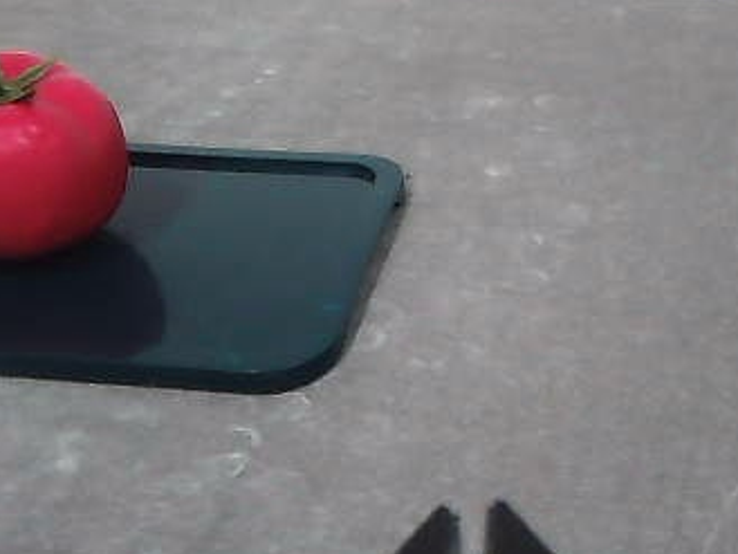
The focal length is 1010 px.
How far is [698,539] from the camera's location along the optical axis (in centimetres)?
26.7

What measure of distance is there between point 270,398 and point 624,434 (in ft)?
0.373

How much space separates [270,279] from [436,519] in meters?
0.272

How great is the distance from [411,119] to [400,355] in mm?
200

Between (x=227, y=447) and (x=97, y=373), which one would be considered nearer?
(x=227, y=447)

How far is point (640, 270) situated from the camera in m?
0.383

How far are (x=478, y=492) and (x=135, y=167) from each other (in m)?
0.260

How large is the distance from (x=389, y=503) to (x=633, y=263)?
15.7 centimetres

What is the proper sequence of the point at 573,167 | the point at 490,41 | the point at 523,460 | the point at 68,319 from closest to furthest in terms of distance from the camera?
1. the point at 523,460
2. the point at 68,319
3. the point at 573,167
4. the point at 490,41

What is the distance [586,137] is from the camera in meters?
0.487

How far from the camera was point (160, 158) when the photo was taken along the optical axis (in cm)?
47.6

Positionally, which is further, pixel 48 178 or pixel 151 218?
pixel 151 218

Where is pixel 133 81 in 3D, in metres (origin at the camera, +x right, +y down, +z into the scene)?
(-0.128, -0.107, 0.571)

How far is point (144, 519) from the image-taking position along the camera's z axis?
289 mm

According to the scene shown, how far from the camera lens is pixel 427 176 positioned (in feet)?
1.507

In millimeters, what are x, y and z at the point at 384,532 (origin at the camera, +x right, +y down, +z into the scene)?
(4, 71, 278)

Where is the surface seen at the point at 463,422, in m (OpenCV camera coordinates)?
(0.029, 0.046, 0.315)

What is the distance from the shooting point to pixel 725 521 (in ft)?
0.892

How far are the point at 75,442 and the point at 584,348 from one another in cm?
16.7

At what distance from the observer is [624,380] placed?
327 mm

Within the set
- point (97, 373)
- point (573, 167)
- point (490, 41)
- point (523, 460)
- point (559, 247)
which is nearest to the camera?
point (523, 460)

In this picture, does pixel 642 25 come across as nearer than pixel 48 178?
No

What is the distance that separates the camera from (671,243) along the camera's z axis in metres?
0.398
